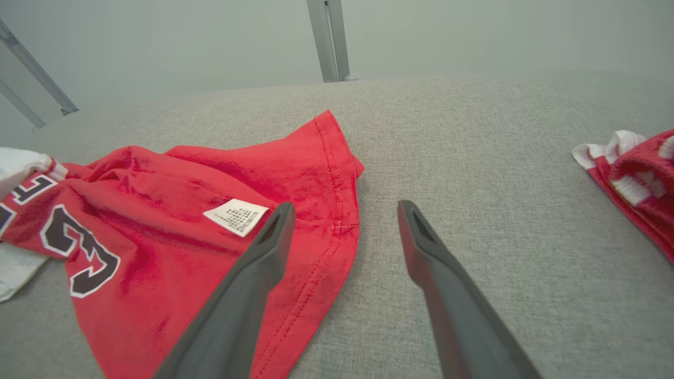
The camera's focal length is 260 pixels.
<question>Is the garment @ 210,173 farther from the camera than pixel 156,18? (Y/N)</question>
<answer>N</answer>
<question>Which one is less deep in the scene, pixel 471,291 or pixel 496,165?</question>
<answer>Pixel 471,291</answer>
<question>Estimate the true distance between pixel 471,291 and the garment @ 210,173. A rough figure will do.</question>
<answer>Around 175 mm</answer>
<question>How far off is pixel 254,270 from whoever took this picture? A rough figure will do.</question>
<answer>Around 76 mm</answer>
